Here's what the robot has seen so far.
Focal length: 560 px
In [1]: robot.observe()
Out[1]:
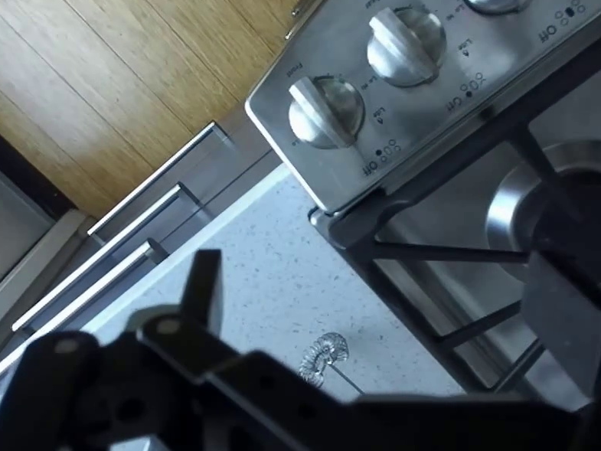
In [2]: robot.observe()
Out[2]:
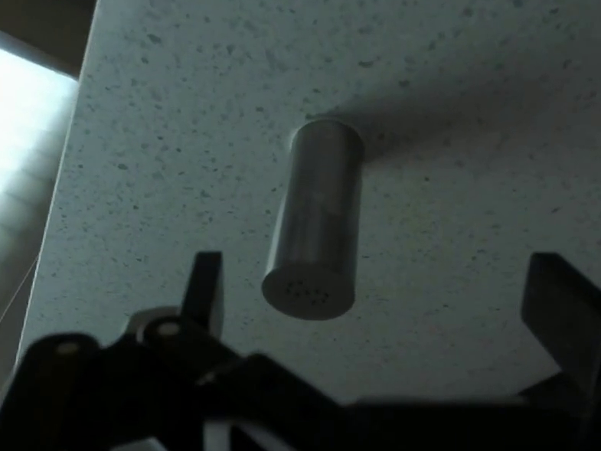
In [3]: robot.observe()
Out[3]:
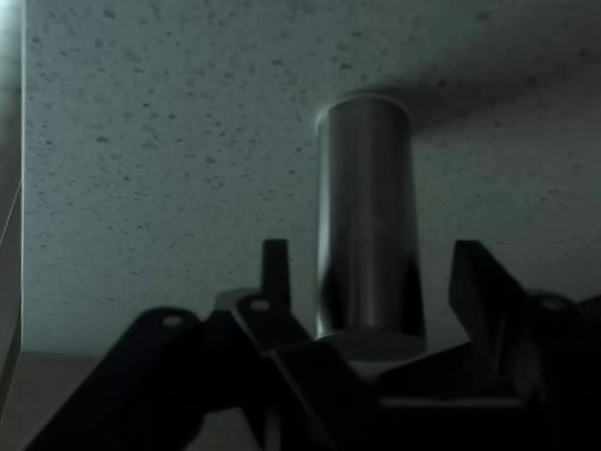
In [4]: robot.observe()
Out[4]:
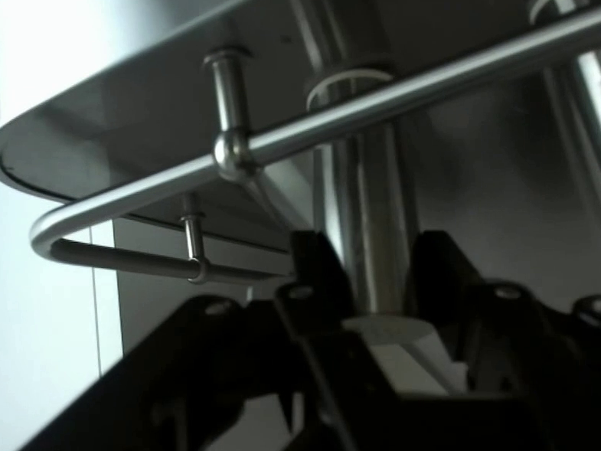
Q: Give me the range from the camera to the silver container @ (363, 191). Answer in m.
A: 0.155
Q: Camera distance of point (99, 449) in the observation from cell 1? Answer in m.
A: 0.109
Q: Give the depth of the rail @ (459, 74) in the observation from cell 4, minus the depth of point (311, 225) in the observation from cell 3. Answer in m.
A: -0.136
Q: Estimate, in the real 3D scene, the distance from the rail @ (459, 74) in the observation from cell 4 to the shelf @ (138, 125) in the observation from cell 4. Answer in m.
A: 0.108
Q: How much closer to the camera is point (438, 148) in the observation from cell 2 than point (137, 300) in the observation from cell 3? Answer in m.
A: 0.126
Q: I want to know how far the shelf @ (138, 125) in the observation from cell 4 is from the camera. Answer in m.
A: 0.188
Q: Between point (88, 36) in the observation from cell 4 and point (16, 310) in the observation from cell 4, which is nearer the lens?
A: point (88, 36) in the observation from cell 4
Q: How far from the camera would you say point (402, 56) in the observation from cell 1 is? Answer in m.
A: 0.359
